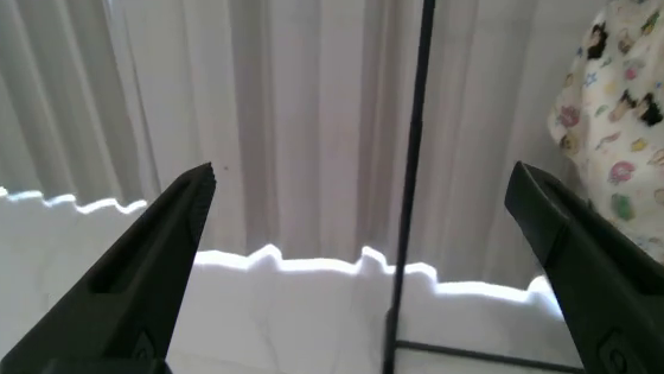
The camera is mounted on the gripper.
**Which is the closer of the two, the surface at (x=37, y=254) or the surface at (x=14, y=143)?**
The surface at (x=37, y=254).

**Need the closer of the surface at (x=375, y=202) and the surface at (x=595, y=178) to the camera.**
The surface at (x=595, y=178).

**Can you tell if the surface at (x=237, y=40) is more than 3 m away from the camera?**
No.

**Range to the surface at (x=339, y=316)?**
1.27 m.

**What depth would a depth sensor at the camera report for the surface at (x=107, y=23)?**
1.41 m.

